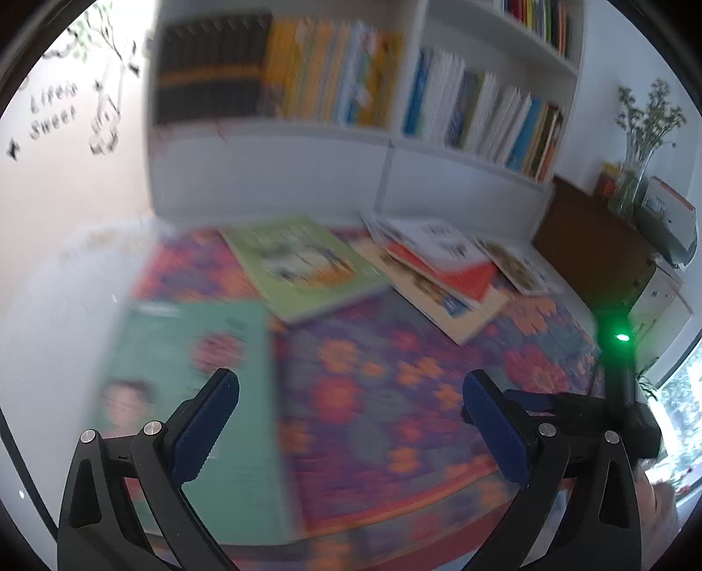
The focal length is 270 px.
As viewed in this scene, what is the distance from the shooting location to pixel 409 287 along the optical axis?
37.4 cm

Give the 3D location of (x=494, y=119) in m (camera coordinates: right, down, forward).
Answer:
(0.351, -0.420, 0.481)

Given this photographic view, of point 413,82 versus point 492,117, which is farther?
point 492,117

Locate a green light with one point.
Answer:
[621,337]

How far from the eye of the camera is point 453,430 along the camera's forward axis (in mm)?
225

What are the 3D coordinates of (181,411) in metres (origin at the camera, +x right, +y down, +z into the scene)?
(-0.054, 0.038, 0.069)

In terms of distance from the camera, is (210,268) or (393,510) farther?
(210,268)

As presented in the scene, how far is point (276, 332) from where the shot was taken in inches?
11.06

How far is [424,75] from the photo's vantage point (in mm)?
401

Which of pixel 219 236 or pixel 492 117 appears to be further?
pixel 492 117

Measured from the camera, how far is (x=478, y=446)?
21.3 centimetres

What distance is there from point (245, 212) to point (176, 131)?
0.743ft

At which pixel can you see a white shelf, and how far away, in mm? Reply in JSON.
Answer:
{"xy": [385, 149], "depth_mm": 473}

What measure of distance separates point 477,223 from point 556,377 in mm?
454

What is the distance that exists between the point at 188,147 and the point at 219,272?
27.7 centimetres

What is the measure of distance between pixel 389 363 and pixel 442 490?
0.144 metres

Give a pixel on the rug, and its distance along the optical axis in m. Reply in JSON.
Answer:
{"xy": [395, 395], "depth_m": 0.250}

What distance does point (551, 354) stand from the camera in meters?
0.321

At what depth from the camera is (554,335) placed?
0.355 m

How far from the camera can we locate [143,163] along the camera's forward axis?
1.308 ft
